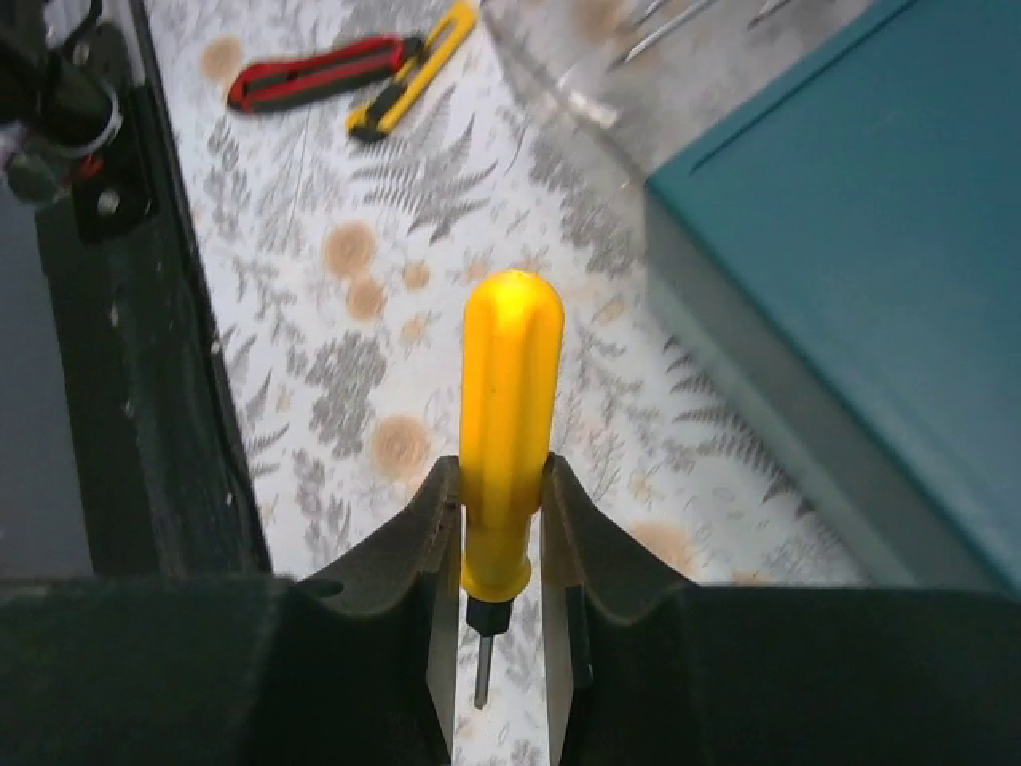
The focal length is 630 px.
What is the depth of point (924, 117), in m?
0.217
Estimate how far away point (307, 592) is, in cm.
3.6
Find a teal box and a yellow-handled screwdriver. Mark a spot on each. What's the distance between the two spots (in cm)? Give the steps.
Teal box: at (835, 232), depth ≈ 21.6 cm
Yellow-handled screwdriver: at (516, 310), depth ≈ 11.1 cm
Offset in the image plane ≈ 11.9 cm
Depth offset = 21.6 - 11.1 = 10.5 cm
Distance = sqrt(offset in the image plane^2 + depth offset^2) = sqrt(11.9^2 + 10.5^2) = 15.9 cm
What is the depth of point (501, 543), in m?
0.139
